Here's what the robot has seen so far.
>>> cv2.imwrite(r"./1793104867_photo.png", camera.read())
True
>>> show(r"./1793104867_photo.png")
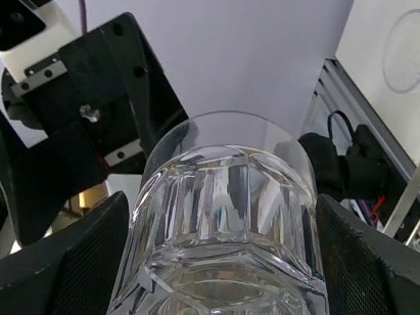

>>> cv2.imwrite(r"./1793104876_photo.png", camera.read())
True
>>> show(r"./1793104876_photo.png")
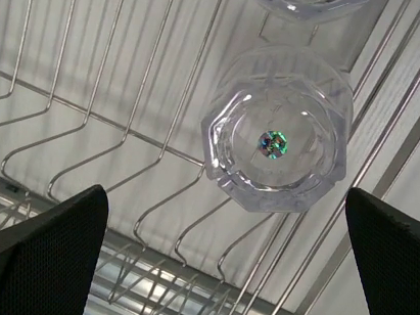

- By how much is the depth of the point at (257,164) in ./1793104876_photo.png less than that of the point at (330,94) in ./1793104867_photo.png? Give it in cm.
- 56 centimetres
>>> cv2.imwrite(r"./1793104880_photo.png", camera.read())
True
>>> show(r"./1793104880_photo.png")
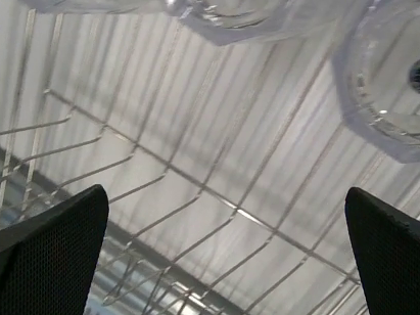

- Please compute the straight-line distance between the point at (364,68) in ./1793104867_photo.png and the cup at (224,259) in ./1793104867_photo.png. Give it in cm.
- roughly 61 centimetres
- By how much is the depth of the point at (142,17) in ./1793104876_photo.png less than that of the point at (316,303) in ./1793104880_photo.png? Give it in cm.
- 5 centimetres
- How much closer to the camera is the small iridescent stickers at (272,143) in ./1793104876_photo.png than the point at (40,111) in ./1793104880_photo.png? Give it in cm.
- 18 centimetres
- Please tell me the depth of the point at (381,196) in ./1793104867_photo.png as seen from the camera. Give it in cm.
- roughly 54 centimetres
